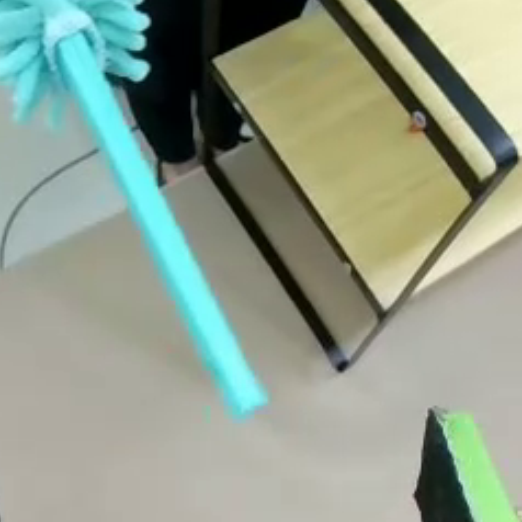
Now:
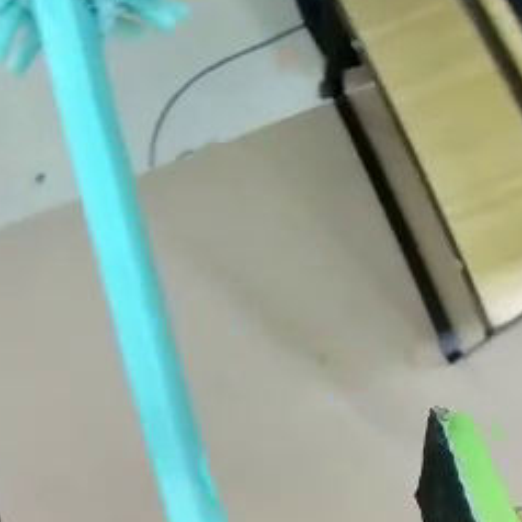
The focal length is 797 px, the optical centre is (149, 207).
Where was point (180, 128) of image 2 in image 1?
[27, 239]
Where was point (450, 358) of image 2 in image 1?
[339, 368]
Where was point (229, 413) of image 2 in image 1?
[157, 449]
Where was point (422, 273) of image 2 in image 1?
[305, 303]
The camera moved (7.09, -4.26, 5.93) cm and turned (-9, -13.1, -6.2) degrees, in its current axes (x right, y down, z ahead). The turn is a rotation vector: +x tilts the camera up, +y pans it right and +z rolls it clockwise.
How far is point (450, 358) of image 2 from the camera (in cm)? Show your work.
Same point in image 1: (339, 368)
Lens distortion: too large to triangulate
Depth: about 49.3 cm
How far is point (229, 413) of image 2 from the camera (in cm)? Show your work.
Same point in image 1: (157, 449)
Lens distortion: too large to triangulate
Depth: about 52.2 cm
